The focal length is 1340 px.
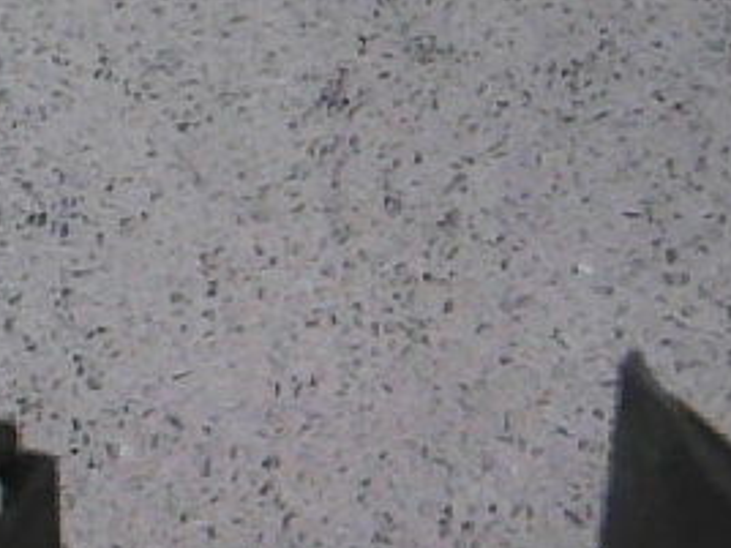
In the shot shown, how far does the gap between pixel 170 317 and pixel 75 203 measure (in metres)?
0.032

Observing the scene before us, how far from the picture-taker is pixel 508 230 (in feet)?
0.840

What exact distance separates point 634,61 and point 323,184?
0.226 ft

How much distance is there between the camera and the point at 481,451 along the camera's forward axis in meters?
0.237

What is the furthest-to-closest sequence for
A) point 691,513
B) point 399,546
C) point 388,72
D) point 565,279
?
point 388,72, point 565,279, point 399,546, point 691,513

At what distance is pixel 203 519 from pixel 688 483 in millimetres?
145

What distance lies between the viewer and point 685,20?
278 mm

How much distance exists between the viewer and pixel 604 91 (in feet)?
0.885

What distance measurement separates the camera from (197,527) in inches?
9.08

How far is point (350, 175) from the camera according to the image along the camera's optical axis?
10.28 inches

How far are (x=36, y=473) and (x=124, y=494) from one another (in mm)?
129

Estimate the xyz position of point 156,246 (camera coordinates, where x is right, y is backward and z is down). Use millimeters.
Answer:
(-40, -254, -5)

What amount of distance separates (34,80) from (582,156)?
0.112 meters

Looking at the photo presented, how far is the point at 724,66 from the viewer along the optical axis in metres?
0.272

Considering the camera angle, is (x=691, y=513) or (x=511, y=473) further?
(x=511, y=473)

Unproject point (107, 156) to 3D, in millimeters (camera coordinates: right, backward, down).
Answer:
(-51, -263, -23)

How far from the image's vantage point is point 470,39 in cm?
27.6

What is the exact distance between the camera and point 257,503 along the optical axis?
9.15 inches

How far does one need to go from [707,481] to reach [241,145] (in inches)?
7.00

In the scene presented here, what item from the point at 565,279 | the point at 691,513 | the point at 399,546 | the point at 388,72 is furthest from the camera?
the point at 388,72

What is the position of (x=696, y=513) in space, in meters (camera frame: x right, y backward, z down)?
(0.022, -0.094, 0.016)

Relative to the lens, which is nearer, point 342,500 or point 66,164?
point 342,500
